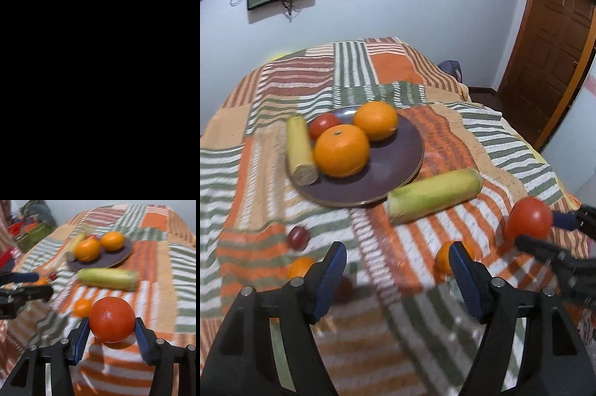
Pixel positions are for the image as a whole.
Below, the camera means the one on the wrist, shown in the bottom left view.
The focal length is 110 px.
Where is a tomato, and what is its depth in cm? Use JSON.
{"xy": [112, 319], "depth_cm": 9.6}
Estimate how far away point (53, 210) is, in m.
1.076
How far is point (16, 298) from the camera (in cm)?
7.4
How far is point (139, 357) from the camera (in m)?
0.120
